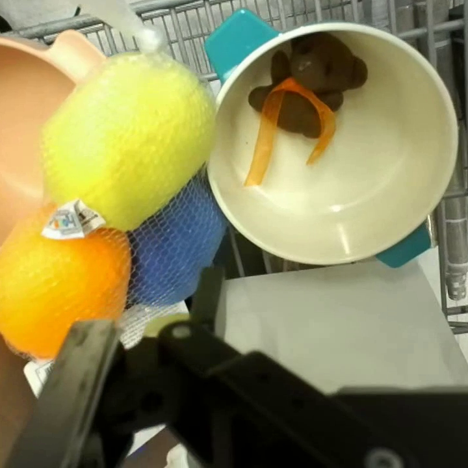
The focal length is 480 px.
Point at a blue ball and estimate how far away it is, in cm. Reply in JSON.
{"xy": [175, 243], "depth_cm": 24.0}
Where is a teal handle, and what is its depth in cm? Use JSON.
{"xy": [240, 43], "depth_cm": 22.8}
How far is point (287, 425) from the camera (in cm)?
7.8
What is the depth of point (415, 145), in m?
0.260
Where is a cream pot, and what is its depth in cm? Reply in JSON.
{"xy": [382, 175], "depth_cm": 28.5}
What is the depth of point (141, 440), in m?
0.230
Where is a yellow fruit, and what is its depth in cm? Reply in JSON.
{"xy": [126, 140], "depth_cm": 19.2}
